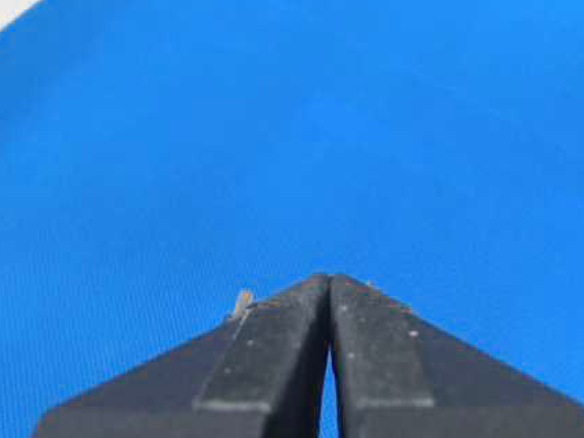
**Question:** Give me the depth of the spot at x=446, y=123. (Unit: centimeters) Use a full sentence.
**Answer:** The camera sees the spot at x=446, y=123 at a depth of 35.7 cm.

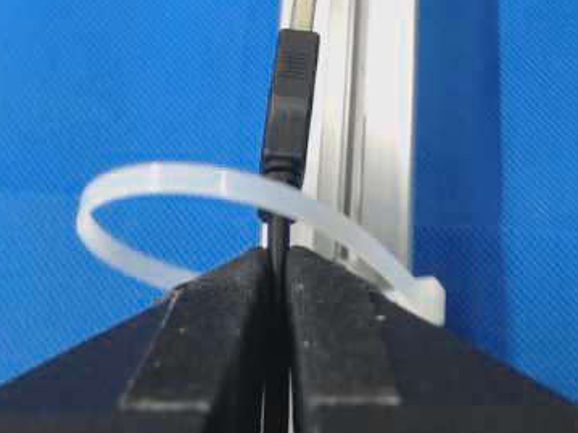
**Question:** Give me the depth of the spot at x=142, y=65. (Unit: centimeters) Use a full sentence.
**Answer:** The camera sees the spot at x=142, y=65 at a depth of 25.3 cm.

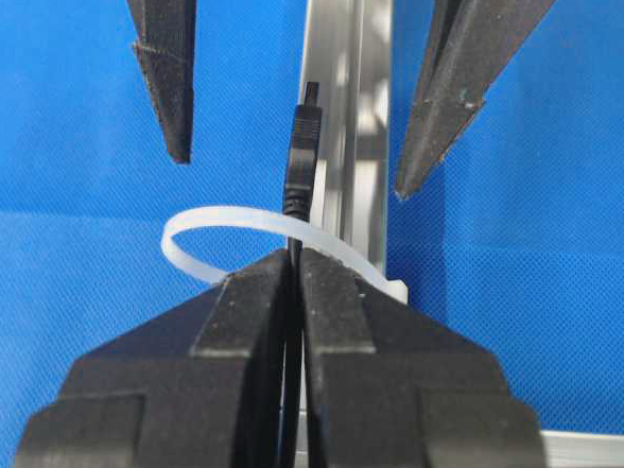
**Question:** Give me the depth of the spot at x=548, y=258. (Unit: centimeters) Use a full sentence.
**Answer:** The camera sees the spot at x=548, y=258 at a depth of 22.9 cm.

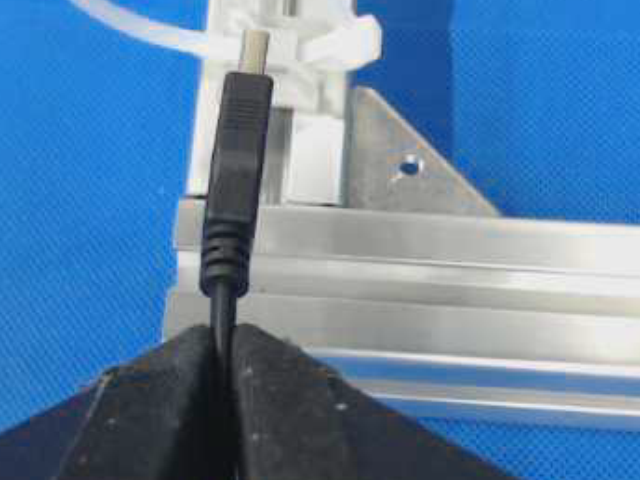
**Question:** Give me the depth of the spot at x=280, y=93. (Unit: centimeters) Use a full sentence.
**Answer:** The camera sees the spot at x=280, y=93 at a depth of 22.7 cm.

